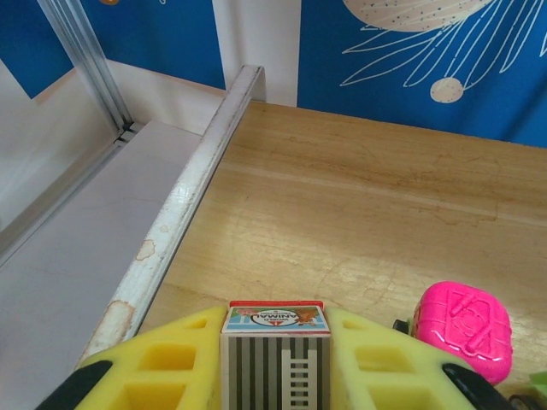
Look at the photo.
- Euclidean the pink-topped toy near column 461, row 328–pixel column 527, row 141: 40.9 centimeters
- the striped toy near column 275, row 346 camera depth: 7.1 centimeters
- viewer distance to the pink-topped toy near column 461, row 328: 9.7 centimeters
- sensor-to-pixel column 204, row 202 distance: 16.5 centimeters
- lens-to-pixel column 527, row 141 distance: 39.9 centimeters
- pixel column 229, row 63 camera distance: 50.0 centimeters
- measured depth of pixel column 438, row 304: 10.4 centimeters
